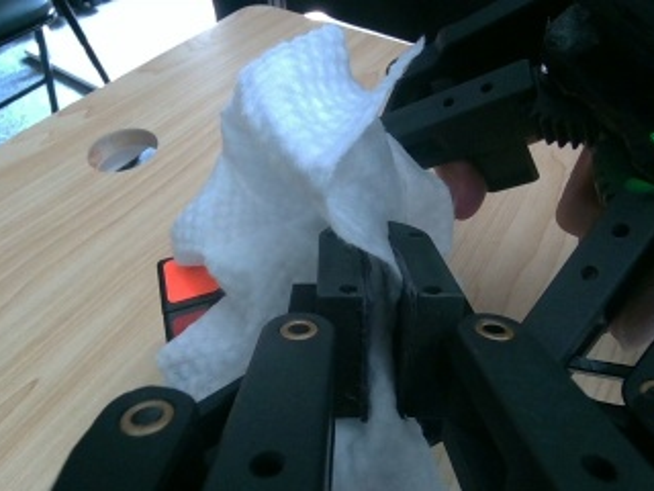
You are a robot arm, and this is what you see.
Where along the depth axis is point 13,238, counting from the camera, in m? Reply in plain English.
0.268 meters, roughly.

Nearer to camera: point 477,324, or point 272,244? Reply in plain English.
Looks like point 477,324.

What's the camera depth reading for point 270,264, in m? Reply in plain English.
About 0.098 meters.

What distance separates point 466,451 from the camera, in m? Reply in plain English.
It's 0.066 meters away.

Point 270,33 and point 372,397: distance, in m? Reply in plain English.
About 0.423 meters.

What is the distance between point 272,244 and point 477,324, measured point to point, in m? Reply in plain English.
It's about 0.047 meters.

